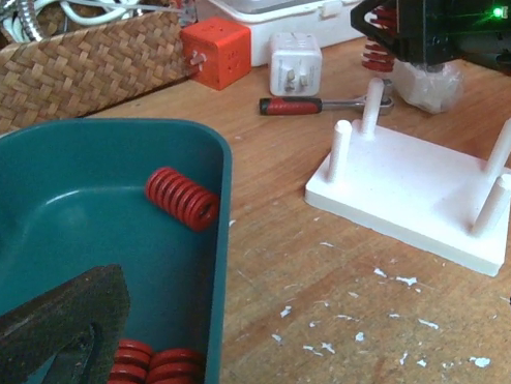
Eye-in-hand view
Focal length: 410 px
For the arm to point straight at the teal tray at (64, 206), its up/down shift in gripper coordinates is 0.105 m down.
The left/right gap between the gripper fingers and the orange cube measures 0.112 m to the left.
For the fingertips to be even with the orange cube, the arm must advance 0.363 m.
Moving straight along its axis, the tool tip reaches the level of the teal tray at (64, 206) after 0.181 m.
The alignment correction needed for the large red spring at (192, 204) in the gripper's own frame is 0.091 m to the left and 0.093 m down.
